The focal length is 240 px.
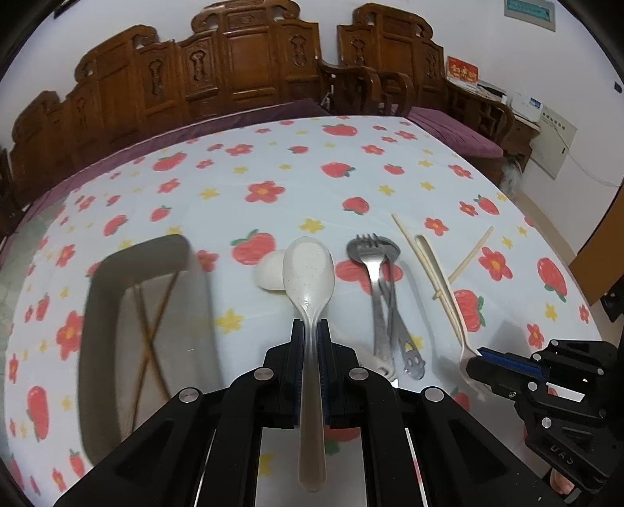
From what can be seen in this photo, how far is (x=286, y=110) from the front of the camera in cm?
92.5

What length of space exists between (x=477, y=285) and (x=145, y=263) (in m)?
0.37

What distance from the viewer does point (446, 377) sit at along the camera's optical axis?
16.8 centimetres

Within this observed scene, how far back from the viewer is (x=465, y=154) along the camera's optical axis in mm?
778

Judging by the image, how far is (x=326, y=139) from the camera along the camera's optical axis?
0.46m

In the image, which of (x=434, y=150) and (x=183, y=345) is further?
(x=434, y=150)

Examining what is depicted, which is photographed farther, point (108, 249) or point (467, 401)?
point (108, 249)

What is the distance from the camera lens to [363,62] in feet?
3.19

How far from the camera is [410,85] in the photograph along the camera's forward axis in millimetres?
604

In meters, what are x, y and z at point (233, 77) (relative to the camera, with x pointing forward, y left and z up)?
(0.882, 0.364, 0.841)

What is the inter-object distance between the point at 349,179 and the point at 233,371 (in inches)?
11.84

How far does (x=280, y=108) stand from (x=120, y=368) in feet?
3.62

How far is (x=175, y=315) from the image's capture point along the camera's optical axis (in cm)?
20.4

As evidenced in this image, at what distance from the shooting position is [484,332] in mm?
192

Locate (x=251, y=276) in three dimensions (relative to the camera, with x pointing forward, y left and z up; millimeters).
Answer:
(238, 61, -23)

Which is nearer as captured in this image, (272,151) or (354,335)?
(354,335)

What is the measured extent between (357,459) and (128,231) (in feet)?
1.29
